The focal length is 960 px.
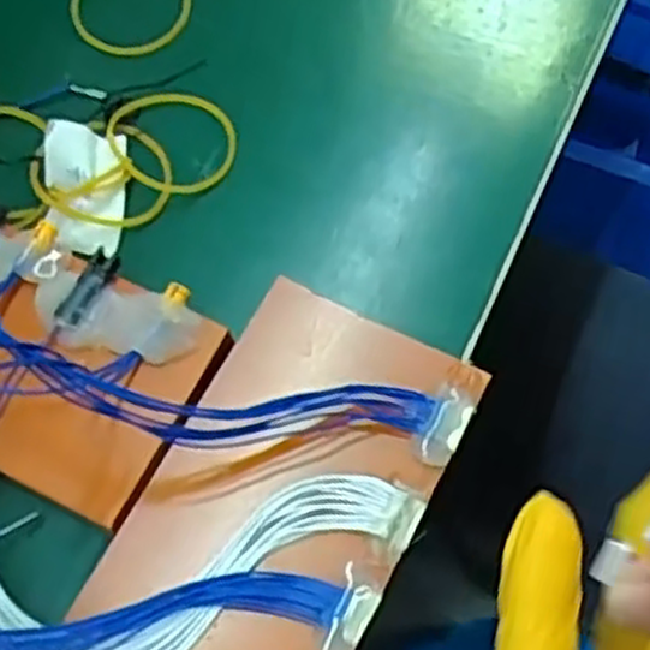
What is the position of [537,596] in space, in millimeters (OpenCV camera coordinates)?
(46, 58, 205)

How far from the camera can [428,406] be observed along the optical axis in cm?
28.1

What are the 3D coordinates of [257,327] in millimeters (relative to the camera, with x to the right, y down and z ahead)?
(-21, 1, 295)

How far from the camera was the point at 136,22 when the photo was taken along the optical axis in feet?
1.184

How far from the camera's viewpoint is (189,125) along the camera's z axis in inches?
13.43

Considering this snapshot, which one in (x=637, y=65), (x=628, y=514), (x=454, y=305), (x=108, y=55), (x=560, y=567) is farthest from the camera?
(x=637, y=65)

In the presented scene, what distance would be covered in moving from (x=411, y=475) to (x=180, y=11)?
0.199m

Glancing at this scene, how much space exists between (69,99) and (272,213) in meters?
0.086

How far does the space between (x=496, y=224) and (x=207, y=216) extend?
0.322 ft

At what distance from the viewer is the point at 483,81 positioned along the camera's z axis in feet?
1.160

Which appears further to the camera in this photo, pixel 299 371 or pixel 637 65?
pixel 637 65

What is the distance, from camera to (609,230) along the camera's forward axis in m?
0.725

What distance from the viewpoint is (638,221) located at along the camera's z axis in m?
0.709

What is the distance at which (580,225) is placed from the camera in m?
0.729

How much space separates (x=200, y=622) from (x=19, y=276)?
0.122 metres

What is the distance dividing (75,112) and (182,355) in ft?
0.365

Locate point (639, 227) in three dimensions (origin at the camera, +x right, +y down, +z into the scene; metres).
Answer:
(0.230, -0.071, 0.712)

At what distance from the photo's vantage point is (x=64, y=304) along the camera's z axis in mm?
292

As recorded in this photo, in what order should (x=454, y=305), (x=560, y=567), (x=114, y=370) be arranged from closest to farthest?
(x=560, y=567) < (x=114, y=370) < (x=454, y=305)

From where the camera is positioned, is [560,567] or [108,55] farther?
[108,55]

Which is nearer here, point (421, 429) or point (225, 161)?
point (421, 429)

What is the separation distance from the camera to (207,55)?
1.168 ft

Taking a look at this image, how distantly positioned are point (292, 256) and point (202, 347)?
0.050m
